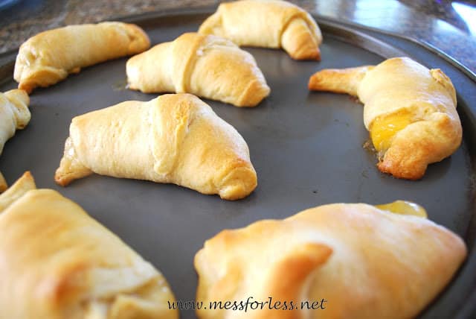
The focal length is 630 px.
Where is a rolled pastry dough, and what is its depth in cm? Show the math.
Pixel: (161, 146)
Opposite edges: (68, 137), (248, 155)
Apparent span = √((248 − 68)² + (155 − 137)²) = 181 px
Actual span ≈ 9.8 cm
Depth = focal length × actual span ÷ apparent span = 630 × 9.8 ÷ 181 = 34.1 cm
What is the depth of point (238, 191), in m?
0.333
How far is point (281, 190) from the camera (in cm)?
34.3
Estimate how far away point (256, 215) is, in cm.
33.0
